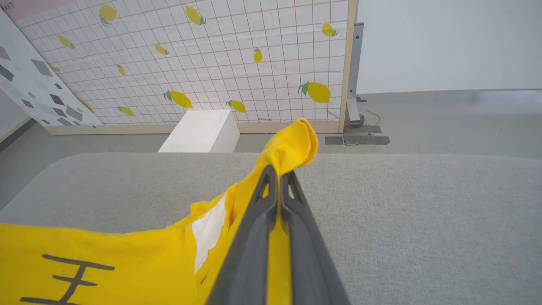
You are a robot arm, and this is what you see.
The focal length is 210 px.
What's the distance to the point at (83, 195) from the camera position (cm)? Estimated at 36.4cm.
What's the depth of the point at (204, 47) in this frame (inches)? Approximately 27.9in.
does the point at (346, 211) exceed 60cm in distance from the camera no
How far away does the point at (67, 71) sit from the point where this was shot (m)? Roughly 0.882m.
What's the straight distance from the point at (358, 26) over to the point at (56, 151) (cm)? Approximately 169.4cm.
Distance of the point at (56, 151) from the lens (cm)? I'd estimate 117.1cm.
